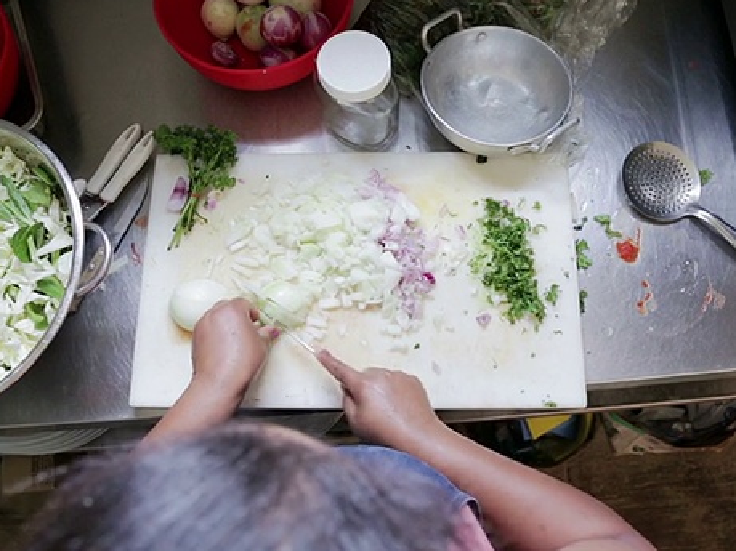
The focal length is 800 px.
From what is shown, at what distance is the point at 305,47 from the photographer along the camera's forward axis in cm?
109

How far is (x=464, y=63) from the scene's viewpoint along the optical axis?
44.1 inches

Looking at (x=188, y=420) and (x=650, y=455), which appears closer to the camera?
(x=188, y=420)

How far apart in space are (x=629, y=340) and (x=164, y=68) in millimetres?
777

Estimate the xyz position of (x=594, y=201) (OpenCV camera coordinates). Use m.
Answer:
(0.32, -0.11, 1.13)

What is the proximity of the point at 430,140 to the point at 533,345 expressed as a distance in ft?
1.09

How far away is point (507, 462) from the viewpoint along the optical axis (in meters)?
0.97

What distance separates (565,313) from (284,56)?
515 mm

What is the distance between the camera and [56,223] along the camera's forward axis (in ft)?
3.24

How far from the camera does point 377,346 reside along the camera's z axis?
1033mm

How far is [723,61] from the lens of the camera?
1195mm

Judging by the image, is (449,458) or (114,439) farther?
(114,439)

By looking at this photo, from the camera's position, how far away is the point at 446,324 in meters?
1.04

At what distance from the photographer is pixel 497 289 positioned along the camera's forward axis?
104 cm

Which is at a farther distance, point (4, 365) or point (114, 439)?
point (114, 439)

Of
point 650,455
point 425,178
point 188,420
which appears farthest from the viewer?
point 650,455

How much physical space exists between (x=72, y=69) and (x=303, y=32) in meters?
0.37

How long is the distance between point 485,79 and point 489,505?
58 centimetres

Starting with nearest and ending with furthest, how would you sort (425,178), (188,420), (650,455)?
(188,420)
(425,178)
(650,455)

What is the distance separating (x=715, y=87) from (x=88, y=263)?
929mm

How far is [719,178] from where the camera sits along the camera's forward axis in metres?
1.14

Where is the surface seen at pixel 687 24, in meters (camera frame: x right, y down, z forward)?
(0.49, -0.38, 1.21)

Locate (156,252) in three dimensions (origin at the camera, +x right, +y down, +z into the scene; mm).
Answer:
(-282, -31, 1070)
